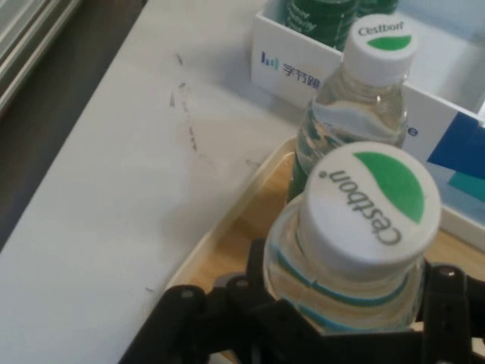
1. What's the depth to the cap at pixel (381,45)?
21 centimeters
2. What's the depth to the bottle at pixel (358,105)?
23 centimeters
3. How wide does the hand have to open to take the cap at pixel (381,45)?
3 centimeters
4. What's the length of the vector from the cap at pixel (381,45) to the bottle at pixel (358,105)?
3 centimeters
